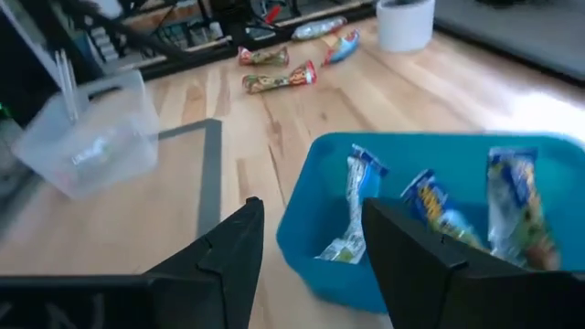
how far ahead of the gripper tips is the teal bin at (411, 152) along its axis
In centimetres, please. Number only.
13
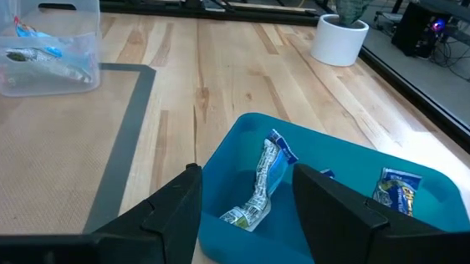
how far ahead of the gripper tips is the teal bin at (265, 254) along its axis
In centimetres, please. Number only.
4
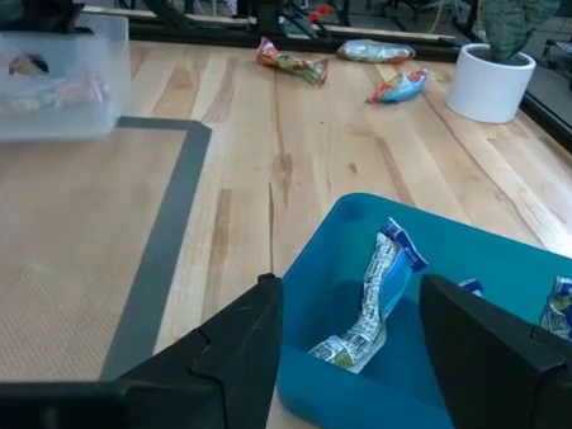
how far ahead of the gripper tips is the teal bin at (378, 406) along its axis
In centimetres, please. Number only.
4
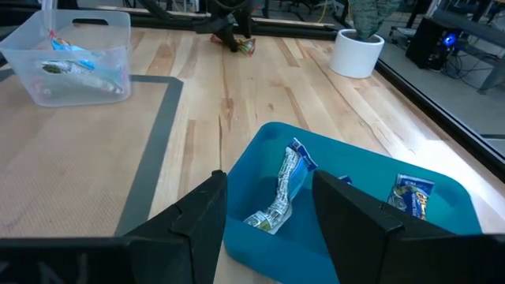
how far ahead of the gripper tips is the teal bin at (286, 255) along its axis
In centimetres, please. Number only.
4
